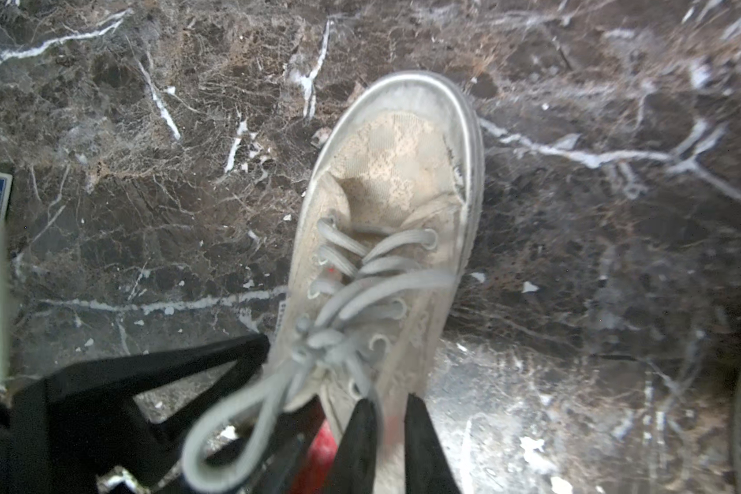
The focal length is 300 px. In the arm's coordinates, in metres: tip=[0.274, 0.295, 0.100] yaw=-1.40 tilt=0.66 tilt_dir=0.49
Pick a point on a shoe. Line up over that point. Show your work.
Shoe: at (392, 204)
Spot straight below the gripper: (396, 393)
Gap right in the picture ~ -0.010 m
Gap up in the picture ~ 0.074 m
Picture right, in the arm's axes = (cos(yaw), sin(yaw)) = (cos(-1.40), sin(-1.40)) = (0.170, -0.985)
Picture up, in the arm's axes = (-sin(yaw), cos(yaw)) = (0.985, 0.170)
Move = gap right * picture right + gap up * picture up = -0.010 * (0.170, -0.985) + 0.074 * (0.985, 0.170) = (0.071, 0.022) m
New position = tip + move = (0.274, 0.295) + (0.071, 0.022) = (0.345, 0.317) m
Distance to move = sqrt(0.071**2 + 0.022**2) = 0.074 m
Already lined up (within 0.02 m)? 0.074 >= 0.02, so no
